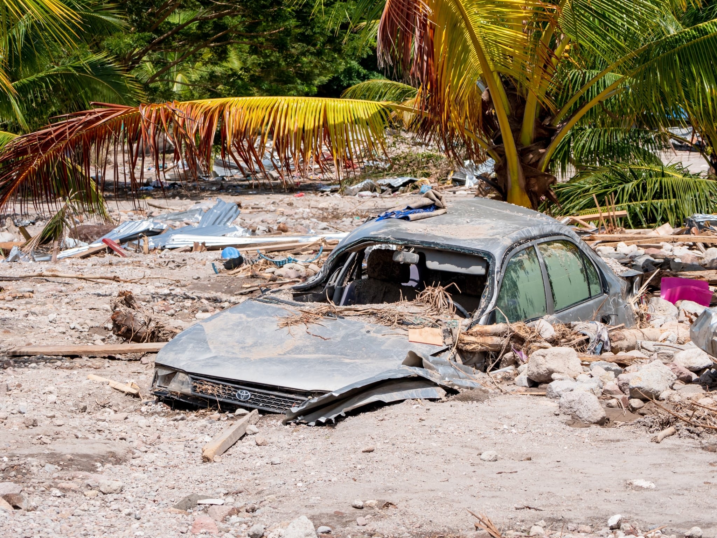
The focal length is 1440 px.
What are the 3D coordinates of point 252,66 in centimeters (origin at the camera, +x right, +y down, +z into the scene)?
(-332, -638, 4531)

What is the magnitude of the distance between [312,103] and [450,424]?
629cm

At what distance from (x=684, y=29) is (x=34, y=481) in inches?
451

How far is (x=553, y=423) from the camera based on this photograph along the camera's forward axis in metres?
9.36

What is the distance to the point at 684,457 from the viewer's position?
26.7 feet

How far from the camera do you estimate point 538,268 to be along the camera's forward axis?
461 inches

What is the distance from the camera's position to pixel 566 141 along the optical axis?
86.3ft

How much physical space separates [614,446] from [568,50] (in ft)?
36.4

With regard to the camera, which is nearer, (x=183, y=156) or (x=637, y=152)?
(x=183, y=156)

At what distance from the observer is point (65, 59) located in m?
35.7

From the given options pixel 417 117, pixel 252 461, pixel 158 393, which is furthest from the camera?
pixel 417 117

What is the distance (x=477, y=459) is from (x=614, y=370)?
3.02 meters

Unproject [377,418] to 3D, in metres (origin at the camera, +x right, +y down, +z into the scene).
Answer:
(0.13, 0.99, 9.52)

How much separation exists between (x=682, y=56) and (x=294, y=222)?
1828 cm

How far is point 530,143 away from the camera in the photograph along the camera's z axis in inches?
725

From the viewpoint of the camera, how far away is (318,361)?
996 cm

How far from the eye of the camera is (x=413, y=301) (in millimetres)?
11758

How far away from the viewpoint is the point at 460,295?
486 inches

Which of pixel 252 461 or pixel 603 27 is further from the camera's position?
pixel 603 27

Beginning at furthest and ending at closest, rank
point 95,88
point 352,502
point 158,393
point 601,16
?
1. point 95,88
2. point 601,16
3. point 158,393
4. point 352,502

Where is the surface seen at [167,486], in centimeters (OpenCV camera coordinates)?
(-110, 125, 830)

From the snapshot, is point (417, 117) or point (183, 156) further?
point (417, 117)

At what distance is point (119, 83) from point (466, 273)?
16.4 m
